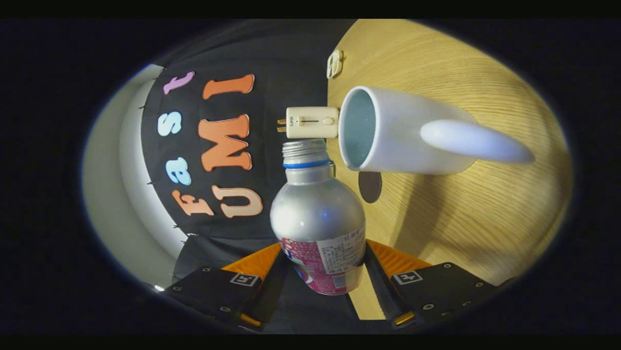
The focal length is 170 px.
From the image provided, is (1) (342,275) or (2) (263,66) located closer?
(1) (342,275)

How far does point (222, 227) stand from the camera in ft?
3.907

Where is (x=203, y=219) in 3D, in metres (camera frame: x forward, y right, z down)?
(1.125, -0.874, 0.398)

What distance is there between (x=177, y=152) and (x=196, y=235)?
1008mm

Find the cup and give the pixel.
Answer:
(399,130)

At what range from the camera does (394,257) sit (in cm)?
9.6

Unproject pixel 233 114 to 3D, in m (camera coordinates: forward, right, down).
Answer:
(0.753, -0.397, -0.357)

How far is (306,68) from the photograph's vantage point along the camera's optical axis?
0.673 metres

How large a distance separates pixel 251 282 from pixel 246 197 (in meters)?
1.067

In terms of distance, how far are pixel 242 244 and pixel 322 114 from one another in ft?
4.482

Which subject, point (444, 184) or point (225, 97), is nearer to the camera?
point (444, 184)

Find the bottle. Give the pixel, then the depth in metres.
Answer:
(320,218), 0.093 metres

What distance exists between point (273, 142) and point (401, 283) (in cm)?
89.6

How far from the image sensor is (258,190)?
3.429ft

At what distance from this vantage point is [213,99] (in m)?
0.684

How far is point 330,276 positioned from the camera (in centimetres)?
10.4

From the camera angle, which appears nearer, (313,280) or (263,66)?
(313,280)

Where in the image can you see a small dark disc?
[370, 187]

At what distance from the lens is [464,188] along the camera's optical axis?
10.0 cm

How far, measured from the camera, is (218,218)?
1.132 meters
